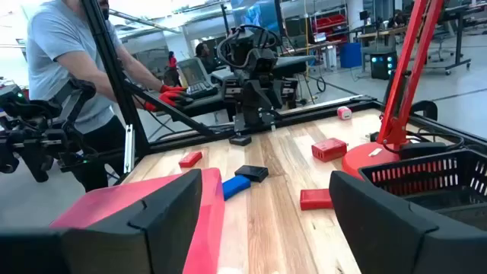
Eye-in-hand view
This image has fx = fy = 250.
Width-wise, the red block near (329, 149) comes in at 4.4 centimeters.
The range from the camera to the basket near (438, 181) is 34.6 centimeters.
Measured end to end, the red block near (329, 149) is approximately 6.8 centimeters.
